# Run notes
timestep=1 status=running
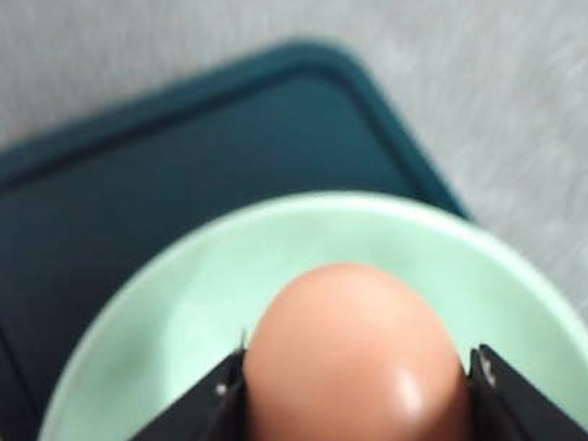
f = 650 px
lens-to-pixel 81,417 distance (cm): 16
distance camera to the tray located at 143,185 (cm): 24
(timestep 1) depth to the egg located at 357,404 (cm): 10
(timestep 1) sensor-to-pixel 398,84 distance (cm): 27
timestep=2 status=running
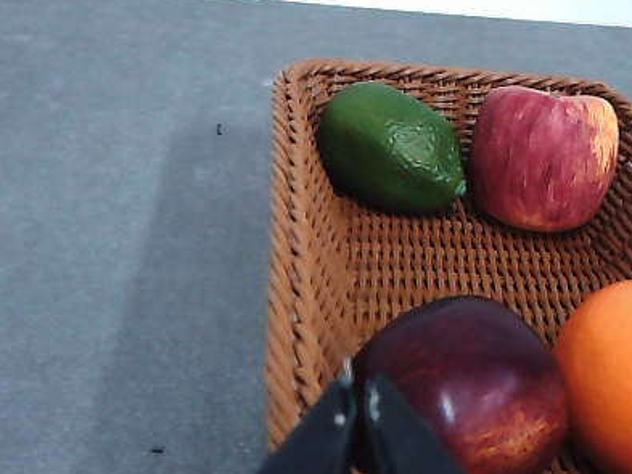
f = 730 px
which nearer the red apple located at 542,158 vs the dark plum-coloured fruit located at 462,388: dark plum-coloured fruit
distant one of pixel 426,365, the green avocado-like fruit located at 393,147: green avocado-like fruit located at 393,147
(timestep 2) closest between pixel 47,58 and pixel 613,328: pixel 613,328
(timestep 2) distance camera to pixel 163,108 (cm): 48
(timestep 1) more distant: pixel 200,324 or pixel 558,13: pixel 558,13
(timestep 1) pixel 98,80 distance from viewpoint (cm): 26
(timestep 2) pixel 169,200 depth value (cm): 39
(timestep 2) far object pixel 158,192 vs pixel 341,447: pixel 158,192
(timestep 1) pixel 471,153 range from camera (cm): 26
